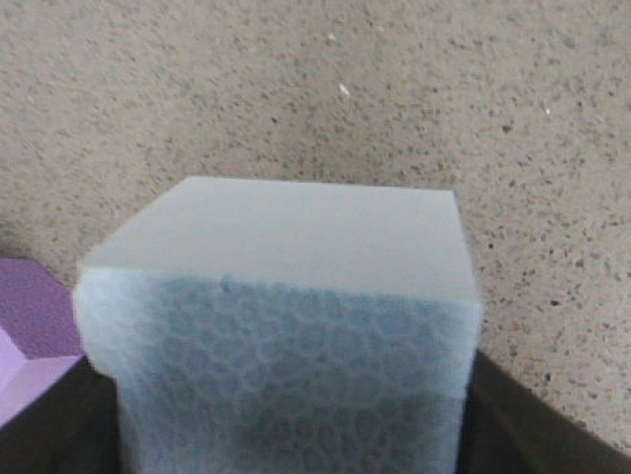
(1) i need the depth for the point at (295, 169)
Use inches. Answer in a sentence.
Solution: The point at (295, 169) sits about 10.9 inches away.
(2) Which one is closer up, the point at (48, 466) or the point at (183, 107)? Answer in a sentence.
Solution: The point at (48, 466) is the nearer one.
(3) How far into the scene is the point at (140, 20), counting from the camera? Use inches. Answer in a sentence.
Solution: I'd say 12.0 inches.
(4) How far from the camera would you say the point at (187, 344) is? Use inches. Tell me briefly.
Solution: Depth: 3.6 inches.
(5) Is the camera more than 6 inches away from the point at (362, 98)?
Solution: yes
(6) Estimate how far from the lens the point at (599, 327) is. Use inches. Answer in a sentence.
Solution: The camera is 9.5 inches from the point at (599, 327).
